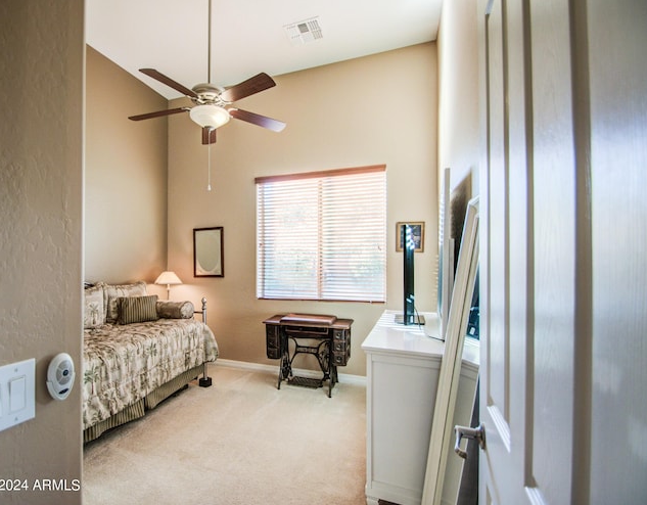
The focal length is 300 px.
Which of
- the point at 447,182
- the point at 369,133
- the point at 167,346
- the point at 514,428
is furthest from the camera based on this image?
the point at 369,133

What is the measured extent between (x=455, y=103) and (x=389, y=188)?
1455 millimetres

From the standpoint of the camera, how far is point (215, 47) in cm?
328

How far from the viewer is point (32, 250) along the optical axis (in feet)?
2.00

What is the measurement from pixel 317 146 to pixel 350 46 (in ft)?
3.65

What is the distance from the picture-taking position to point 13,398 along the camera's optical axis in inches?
22.3

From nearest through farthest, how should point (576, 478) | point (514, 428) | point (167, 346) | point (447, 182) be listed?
point (576, 478) < point (514, 428) < point (447, 182) < point (167, 346)

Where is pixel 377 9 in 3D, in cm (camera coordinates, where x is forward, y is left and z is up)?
(281, -51, 227)

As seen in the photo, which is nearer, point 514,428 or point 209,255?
point 514,428

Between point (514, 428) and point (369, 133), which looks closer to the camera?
point (514, 428)

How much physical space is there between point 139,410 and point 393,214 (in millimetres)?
3110

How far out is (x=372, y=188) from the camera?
11.5ft

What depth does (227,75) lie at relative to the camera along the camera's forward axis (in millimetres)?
3810

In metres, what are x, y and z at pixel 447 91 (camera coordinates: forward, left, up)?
(2.44, -1.01, 1.31)

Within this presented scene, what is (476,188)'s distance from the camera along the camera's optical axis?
4.43 feet

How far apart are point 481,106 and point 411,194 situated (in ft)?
8.26

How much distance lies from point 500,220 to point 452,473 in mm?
1284

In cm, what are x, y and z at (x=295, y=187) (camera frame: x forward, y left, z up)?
(382, 35, 83)

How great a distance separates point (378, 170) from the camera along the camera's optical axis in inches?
136

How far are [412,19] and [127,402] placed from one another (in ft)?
14.1

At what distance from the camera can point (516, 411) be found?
58 cm

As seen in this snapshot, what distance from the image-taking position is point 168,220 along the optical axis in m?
4.48

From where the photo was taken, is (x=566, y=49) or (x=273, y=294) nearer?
(x=566, y=49)
